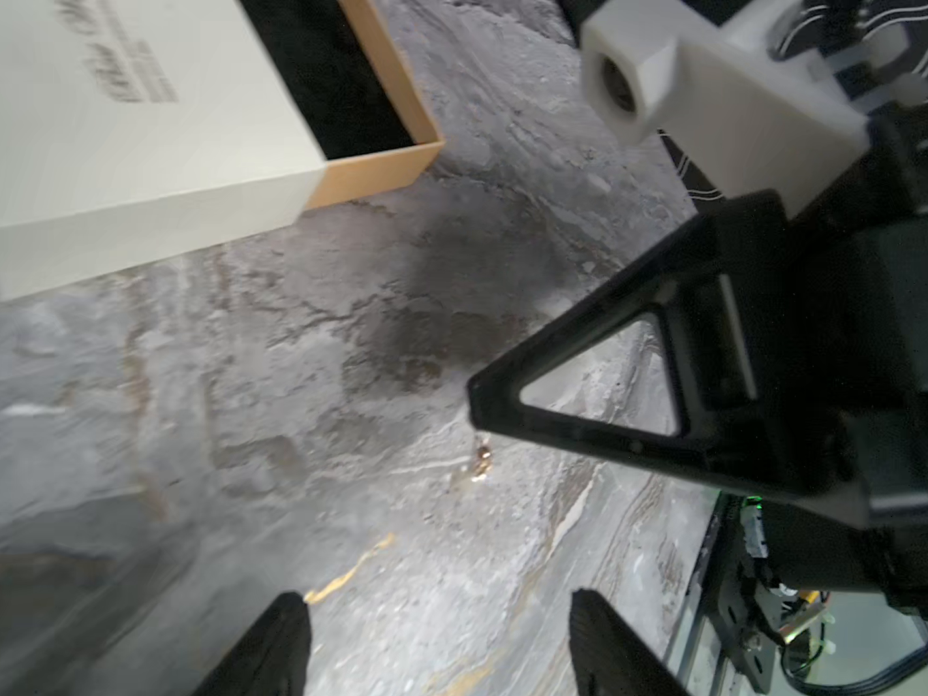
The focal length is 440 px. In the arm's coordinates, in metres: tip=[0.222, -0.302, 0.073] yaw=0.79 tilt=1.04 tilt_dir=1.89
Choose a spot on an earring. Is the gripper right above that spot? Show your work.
Earring: pixel (481, 462)
Spot straight below the gripper: (323, 604)
Error right in the picture ≈ 0.070 m
Error up in the picture ≈ 0.052 m
Picture right, in the arm's axes = (cos(yaw), sin(yaw)) = (cos(0.79), sin(0.79)) = (0.704, 0.710)
Picture up, in the arm's axes = (-sin(yaw), cos(yaw)) = (-0.710, 0.704)
Move = error right · picture right + error up · picture up = 0.070 · (0.704, 0.710) + 0.052 · (-0.710, 0.704) = (0.012, 0.086) m
Target = tip + move = (0.222, -0.302) + (0.012, 0.086) = (0.234, -0.216) m
Distance to move = √(0.012² + 0.086²) = 0.087 m
Lined up (within 0.02 m)? 0.087 ≥ 0.02, so no
